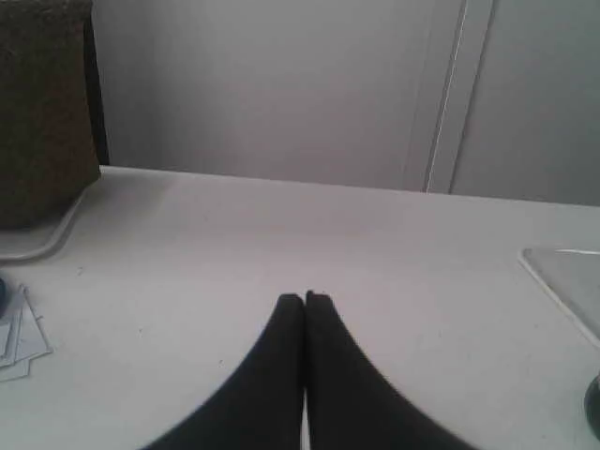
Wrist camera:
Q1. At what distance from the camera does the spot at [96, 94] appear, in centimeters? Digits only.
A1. 109.8

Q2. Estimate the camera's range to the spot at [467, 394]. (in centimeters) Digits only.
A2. 37.8

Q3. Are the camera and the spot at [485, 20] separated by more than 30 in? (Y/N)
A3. Y

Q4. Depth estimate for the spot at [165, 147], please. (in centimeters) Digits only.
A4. 114.7

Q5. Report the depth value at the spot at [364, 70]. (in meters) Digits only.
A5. 1.009

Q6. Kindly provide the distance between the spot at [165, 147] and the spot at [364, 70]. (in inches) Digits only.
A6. 20.3

